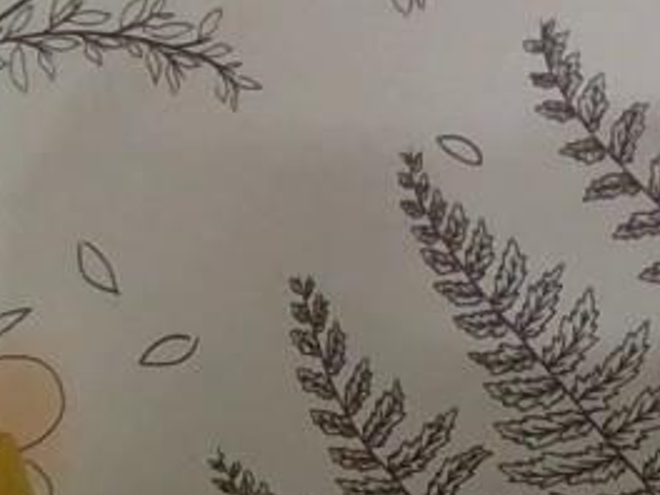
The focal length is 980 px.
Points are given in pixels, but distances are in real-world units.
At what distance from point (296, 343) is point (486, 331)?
21mm

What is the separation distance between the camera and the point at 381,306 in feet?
0.35

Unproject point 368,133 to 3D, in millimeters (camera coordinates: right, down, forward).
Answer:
(4, -12, 105)

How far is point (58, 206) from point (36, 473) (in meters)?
0.03

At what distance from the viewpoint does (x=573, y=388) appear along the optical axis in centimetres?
10.1

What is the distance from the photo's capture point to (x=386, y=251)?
0.11m

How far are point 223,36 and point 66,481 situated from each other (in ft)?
0.17

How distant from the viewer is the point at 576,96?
0.325ft

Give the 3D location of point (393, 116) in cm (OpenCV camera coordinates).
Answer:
(0.7, -1.4, 10.5)

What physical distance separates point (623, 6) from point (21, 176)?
0.230 feet

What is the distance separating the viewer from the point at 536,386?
0.336 feet

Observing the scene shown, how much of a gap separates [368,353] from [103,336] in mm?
30

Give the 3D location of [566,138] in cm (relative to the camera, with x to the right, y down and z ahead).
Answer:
(2.5, -1.1, 10.0)

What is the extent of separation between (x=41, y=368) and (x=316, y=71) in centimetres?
4.5

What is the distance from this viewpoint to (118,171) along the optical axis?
11.4cm

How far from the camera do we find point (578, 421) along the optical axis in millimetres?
102

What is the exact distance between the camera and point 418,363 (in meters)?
0.11

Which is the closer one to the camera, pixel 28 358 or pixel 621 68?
pixel 621 68

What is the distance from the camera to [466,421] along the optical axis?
10.5cm
